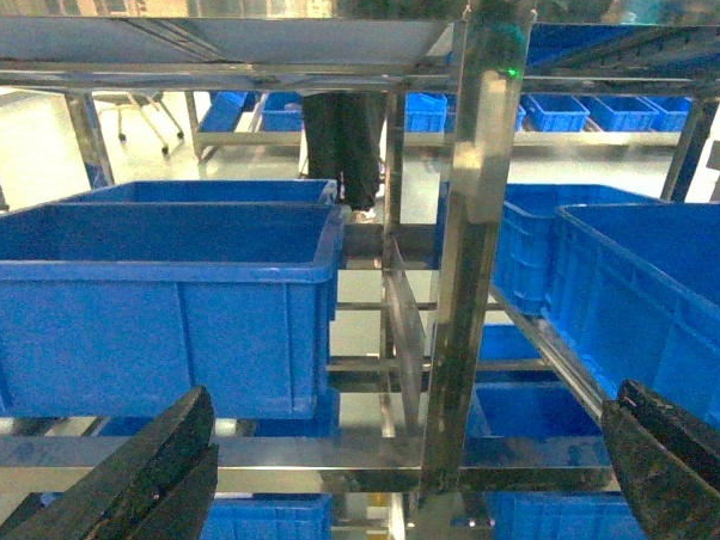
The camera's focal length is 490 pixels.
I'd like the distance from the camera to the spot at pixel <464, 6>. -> 26.7 cm.
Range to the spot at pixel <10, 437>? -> 49.3 cm.
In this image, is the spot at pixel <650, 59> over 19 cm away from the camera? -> Yes.
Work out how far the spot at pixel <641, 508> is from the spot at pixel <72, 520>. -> 9.4 cm.
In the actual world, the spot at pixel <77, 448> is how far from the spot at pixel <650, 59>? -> 67.8 cm.
